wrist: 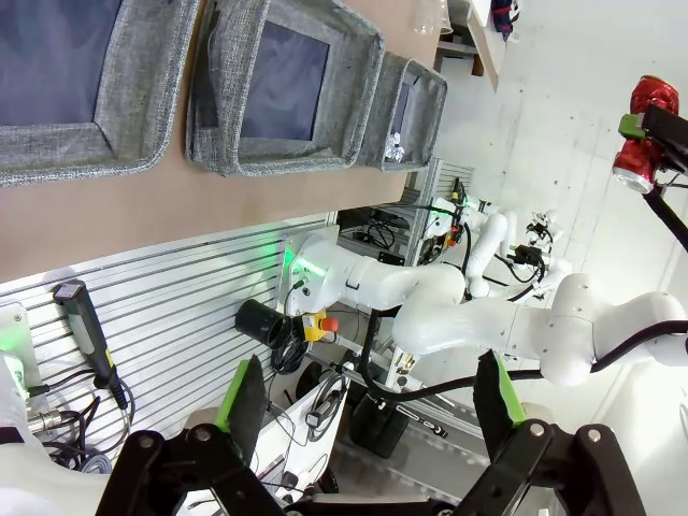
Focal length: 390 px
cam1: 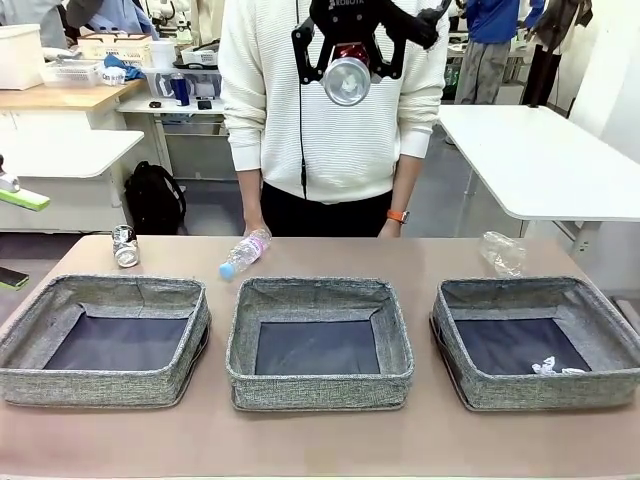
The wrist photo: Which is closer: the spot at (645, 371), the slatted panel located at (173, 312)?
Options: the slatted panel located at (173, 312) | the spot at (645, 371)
the slatted panel located at (173, 312)
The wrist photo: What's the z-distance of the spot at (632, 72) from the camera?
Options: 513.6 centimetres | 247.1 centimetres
247.1 centimetres
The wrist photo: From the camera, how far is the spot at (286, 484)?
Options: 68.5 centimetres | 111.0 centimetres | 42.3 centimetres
111.0 centimetres
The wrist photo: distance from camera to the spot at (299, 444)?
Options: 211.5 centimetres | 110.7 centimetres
110.7 centimetres
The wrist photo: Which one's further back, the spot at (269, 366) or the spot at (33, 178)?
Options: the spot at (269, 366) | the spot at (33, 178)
the spot at (269, 366)
